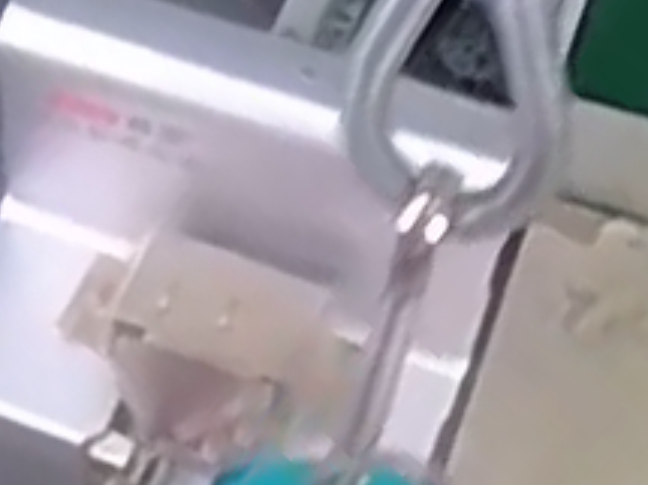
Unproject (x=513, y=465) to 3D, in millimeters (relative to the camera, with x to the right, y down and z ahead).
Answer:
(51, 60, 482)

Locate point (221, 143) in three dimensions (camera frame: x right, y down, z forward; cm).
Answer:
(-2.3, -2.2, 38.6)

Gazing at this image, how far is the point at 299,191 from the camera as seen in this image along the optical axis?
15.57 inches

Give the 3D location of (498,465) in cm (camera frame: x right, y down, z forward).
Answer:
(4.6, 6.0, 48.0)

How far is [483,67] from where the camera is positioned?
0.467 meters

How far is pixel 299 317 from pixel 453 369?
38mm

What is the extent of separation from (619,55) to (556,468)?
1.223 feet

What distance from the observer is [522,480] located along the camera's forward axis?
482 millimetres

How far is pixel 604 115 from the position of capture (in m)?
0.540

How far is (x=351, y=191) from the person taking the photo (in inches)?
15.56

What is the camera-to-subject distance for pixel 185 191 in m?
0.397

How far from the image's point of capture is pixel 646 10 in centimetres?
80.7

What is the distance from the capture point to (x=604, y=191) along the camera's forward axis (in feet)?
1.802

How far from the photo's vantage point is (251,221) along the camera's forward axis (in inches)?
15.83
